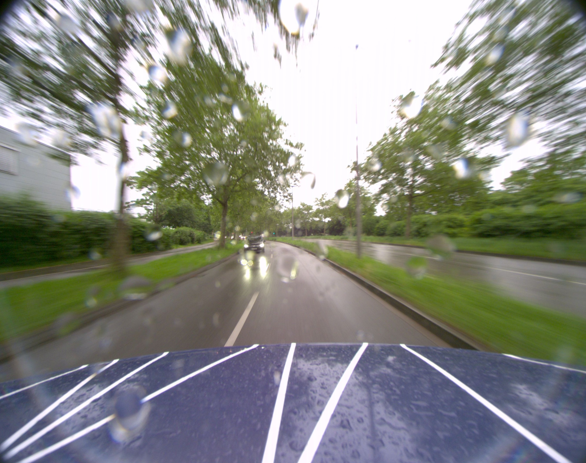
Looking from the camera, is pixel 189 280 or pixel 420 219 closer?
pixel 189 280

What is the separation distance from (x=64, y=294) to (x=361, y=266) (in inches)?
351

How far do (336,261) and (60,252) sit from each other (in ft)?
49.1

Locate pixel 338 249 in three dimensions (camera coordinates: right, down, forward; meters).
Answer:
(3.31, 1.30, 15.46)

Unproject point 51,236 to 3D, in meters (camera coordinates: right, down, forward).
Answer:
(-13.10, 0.29, 11.60)

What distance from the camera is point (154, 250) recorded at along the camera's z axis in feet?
69.3

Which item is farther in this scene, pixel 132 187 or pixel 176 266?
pixel 132 187

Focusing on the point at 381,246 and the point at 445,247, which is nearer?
the point at 445,247

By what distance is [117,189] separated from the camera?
708 cm

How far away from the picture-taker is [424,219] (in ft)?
102

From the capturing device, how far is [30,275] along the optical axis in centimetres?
936

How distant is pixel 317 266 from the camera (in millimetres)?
9702

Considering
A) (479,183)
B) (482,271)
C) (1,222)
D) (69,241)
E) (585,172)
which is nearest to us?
(482,271)

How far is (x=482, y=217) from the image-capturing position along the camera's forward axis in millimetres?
23150

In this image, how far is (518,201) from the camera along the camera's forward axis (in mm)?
26241

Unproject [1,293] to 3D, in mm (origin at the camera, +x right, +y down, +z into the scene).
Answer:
(-8859, 1900, 6471)

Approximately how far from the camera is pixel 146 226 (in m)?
19.1

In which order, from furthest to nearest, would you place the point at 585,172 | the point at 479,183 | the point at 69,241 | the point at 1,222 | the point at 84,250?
the point at 585,172
the point at 479,183
the point at 84,250
the point at 69,241
the point at 1,222

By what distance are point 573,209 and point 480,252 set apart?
12.3 m

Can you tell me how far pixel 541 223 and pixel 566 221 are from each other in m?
1.43

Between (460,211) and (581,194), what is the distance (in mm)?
12092

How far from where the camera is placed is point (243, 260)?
48.2 feet

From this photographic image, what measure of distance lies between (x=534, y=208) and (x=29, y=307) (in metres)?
32.1
